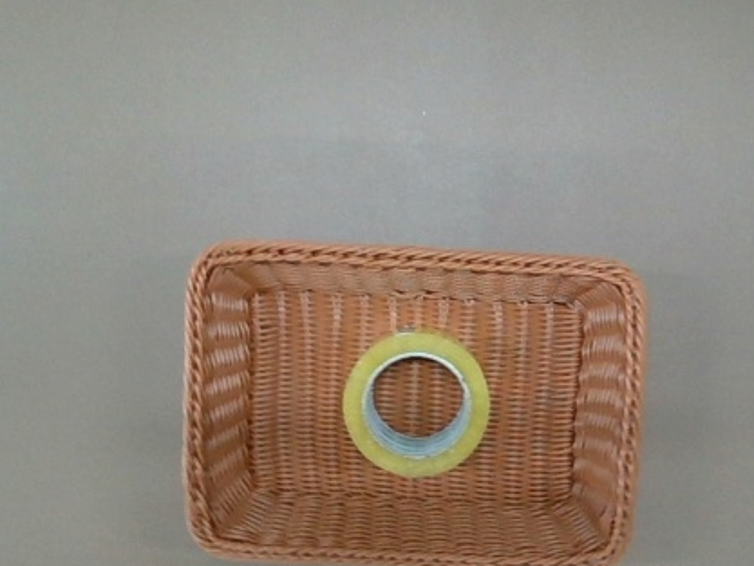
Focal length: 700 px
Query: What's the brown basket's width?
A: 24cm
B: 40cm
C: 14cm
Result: A: 24cm
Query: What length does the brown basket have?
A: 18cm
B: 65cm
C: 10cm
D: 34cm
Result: D: 34cm
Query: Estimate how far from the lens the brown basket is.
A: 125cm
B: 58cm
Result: B: 58cm
